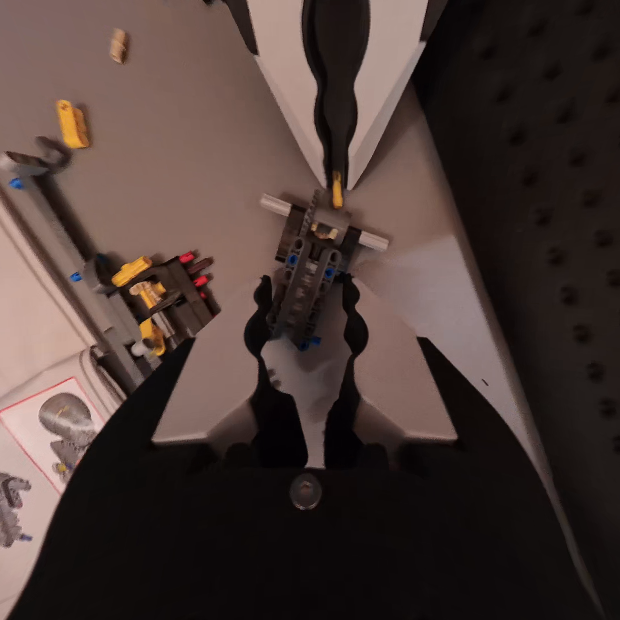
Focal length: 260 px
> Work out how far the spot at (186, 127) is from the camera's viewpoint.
15.3 cm
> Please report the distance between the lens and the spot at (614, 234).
13.0 cm
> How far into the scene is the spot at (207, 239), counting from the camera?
15.9 cm
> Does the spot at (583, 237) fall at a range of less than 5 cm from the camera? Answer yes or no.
no
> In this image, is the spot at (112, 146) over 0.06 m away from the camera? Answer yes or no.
yes
